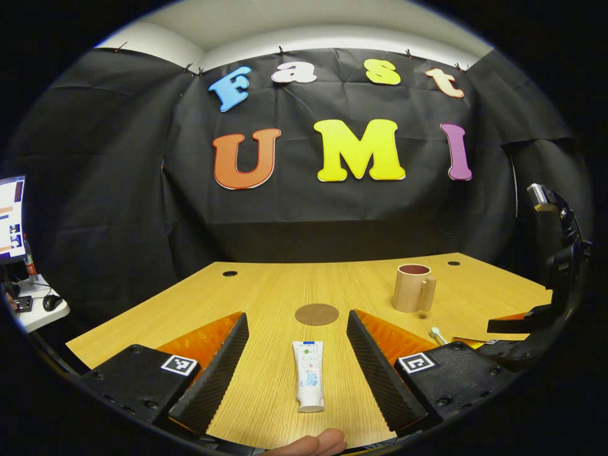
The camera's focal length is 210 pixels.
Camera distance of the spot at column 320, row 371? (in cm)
around 20.0 cm

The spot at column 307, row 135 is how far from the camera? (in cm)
around 73.2 cm

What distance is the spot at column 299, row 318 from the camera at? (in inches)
around 14.1 in

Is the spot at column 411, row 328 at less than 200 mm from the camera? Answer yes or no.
no

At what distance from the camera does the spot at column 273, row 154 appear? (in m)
around 0.738 m

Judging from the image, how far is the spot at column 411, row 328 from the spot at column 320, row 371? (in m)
around 0.195 m

